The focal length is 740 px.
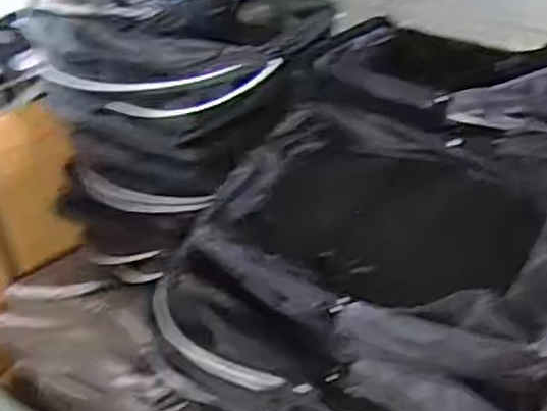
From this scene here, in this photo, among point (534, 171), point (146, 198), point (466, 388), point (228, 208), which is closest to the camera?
point (466, 388)

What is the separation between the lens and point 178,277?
1.112 meters

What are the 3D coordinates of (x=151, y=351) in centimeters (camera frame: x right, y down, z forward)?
(-18.7, 22.9, 120.7)

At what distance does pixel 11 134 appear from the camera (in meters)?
1.437

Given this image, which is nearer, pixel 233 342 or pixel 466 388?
pixel 466 388

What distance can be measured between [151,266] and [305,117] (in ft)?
1.514

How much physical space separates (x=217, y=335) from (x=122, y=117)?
46.3 centimetres

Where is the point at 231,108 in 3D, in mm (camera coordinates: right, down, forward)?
(-70, -169, 1315)

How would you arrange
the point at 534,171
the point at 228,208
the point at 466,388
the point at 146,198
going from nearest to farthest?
the point at 466,388 < the point at 534,171 < the point at 228,208 < the point at 146,198

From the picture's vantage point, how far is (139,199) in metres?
1.385

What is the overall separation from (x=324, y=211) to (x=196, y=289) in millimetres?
209

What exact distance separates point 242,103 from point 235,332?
454 mm

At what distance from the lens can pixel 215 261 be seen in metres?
1.089

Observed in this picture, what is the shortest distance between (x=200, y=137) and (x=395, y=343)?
21.79 inches

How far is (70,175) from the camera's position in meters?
1.463

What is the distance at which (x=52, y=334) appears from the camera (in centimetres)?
143.7

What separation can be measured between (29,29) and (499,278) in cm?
92.8

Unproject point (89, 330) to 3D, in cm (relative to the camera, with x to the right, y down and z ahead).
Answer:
(-32.7, 22.7, 140.9)

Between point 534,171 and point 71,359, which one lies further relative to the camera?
point 71,359

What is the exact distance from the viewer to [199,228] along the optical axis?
1141 millimetres

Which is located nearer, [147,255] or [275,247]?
[275,247]

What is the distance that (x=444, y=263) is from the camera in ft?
3.341

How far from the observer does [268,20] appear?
1.723 m
